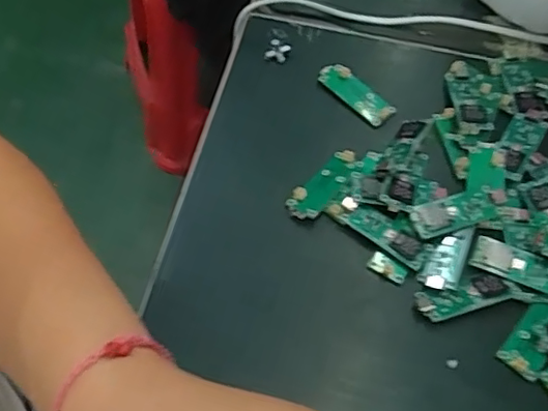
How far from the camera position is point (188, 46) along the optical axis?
3.206ft

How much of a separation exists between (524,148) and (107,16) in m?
1.34

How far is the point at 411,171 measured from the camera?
33.1cm

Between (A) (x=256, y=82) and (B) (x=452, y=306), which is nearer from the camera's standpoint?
(B) (x=452, y=306)

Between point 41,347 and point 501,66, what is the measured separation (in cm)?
30.9

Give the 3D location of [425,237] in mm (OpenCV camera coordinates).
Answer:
(78, 17, 312)

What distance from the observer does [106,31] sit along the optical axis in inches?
59.24

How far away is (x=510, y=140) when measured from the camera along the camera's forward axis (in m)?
0.34

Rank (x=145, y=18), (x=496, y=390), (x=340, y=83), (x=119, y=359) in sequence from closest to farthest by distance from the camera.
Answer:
1. (x=119, y=359)
2. (x=496, y=390)
3. (x=340, y=83)
4. (x=145, y=18)

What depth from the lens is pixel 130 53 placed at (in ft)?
3.95

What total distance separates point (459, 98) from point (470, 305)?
130 millimetres

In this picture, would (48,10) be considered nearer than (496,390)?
No

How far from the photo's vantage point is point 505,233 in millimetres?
318

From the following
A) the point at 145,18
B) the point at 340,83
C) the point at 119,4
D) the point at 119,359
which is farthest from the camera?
the point at 119,4

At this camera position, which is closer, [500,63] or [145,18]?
[500,63]

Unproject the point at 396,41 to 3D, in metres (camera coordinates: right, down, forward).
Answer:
(0.080, -0.107, 0.396)

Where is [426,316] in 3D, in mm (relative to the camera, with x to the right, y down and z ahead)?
(74, 54, 296)

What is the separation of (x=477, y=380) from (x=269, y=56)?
224mm

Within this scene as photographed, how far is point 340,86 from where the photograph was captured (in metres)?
0.37

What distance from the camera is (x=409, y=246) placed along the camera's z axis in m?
0.31

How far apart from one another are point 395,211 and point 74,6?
55.92 inches

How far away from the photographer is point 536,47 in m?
0.39
